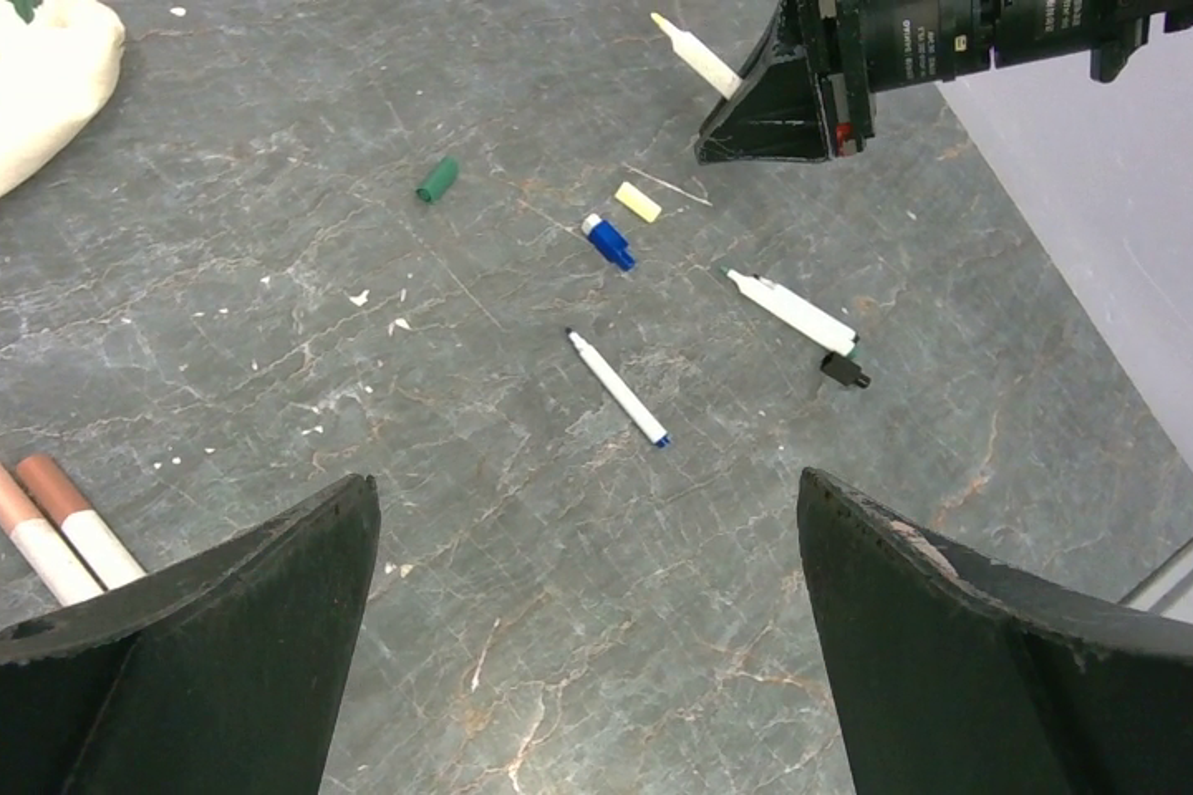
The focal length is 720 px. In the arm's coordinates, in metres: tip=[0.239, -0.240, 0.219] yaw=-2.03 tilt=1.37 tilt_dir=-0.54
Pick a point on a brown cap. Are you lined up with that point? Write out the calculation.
Brown cap: pixel (45, 481)
Spot straight below the gripper: (420, 636)
Error right in the picture ≈ -0.156 m
Error up in the picture ≈ 0.050 m
Picture right, in the arm's axes = (cos(yaw), sin(yaw)) = (cos(-2.03), sin(-2.03)) = (-0.443, -0.896)
Picture up, in the arm's axes = (-sin(yaw), cos(yaw)) = (0.896, -0.443)
Move = error right · picture right + error up · picture up = -0.156 · (-0.443, -0.896) + 0.050 · (0.896, -0.443) = (0.114, 0.118) m
New position = tip + move = (0.239, -0.240) + (0.114, 0.118) = (0.353, -0.122) m
Length of the move = √(0.114² + 0.118²) = 0.164 m
Lined up (within 0.02 m)? 0.164 ≥ 0.02, so no
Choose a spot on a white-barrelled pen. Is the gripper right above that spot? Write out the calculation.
White-barrelled pen: pixel (630, 404)
Spot straight below the gripper: (420, 636)
Error right in the picture ≈ 0.102 m
Error up in the picture ≈ 0.130 m
Picture right, in the arm's axes = (cos(yaw), sin(yaw)) = (cos(-2.03), sin(-2.03)) = (-0.443, -0.896)
Picture up, in the arm's axes = (-sin(yaw), cos(yaw)) = (0.896, -0.443)
Move = error right · picture right + error up · picture up = 0.102 · (-0.443, -0.896) + 0.130 · (0.896, -0.443) = (0.071, -0.149) m
New position = tip + move = (0.239, -0.240) + (0.071, -0.149) = (0.310, -0.389) m
Length of the move = √(0.071² + (-0.149)²) = 0.165 m
Lined up (within 0.02 m)? 0.165 ≥ 0.02, so no
